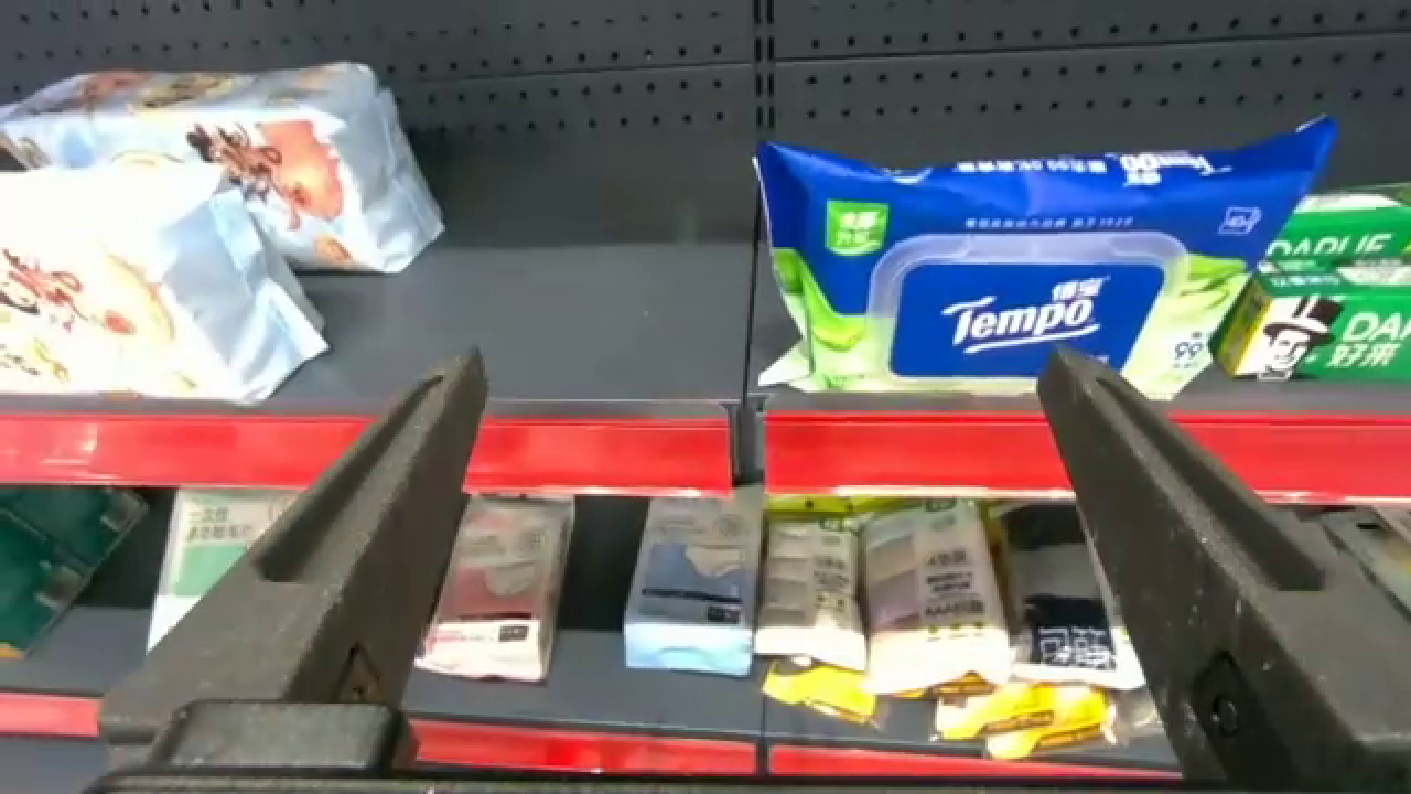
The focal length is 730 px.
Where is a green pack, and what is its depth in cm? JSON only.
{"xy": [1315, 327], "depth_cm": 29.4}
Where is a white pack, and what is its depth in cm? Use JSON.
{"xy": [810, 620], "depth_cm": 65.2}
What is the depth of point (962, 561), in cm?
64.1
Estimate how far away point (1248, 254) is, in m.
0.260
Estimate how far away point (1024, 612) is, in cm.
58.8
